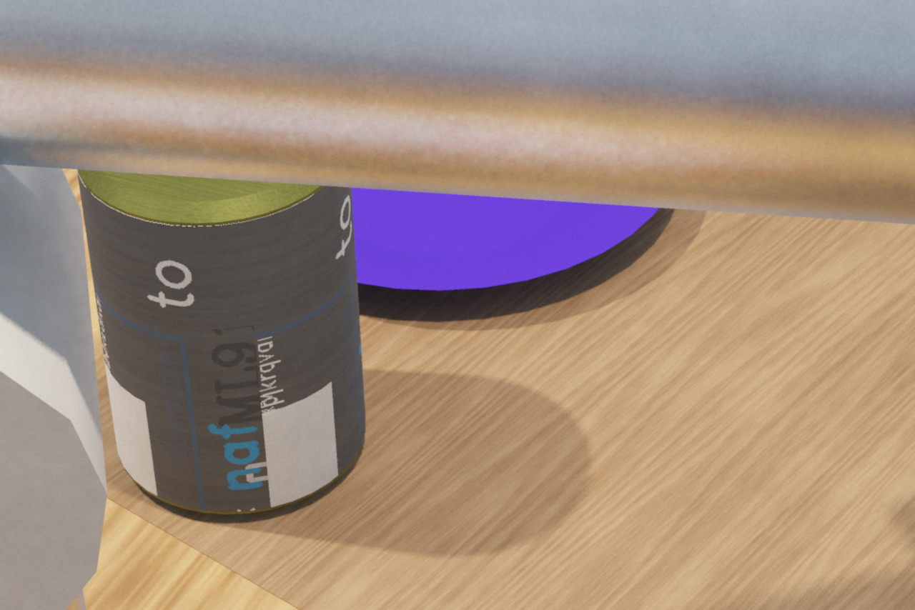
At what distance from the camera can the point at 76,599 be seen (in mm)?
511

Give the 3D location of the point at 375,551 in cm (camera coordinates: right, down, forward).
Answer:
(-2.3, 6.9, 67.6)

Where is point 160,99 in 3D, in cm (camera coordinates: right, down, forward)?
(-5.3, -3.6, 42.5)

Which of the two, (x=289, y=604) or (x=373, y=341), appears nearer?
(x=289, y=604)

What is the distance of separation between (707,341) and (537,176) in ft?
0.97

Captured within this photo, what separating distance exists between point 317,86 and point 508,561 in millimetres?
267

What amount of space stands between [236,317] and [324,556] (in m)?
0.08

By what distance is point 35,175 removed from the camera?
1.592ft

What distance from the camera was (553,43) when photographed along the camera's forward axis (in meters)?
0.45

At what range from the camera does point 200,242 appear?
62.6cm

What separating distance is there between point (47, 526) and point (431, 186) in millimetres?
98

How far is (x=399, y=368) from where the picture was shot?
0.74 metres

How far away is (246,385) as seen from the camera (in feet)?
2.15

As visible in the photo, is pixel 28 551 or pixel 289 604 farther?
pixel 289 604

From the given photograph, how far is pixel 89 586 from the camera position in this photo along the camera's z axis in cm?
66.8

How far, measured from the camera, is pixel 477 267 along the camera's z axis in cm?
76.2

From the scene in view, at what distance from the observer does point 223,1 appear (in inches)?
16.56

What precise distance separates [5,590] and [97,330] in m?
0.31

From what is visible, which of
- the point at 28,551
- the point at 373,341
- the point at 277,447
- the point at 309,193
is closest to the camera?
the point at 28,551

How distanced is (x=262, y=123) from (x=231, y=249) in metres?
0.20

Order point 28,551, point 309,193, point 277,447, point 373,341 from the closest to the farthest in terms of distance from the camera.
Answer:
point 28,551, point 309,193, point 277,447, point 373,341

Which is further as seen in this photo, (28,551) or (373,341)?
(373,341)

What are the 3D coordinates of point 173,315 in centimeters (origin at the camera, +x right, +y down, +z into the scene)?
(-7.6, 0.3, 64.2)
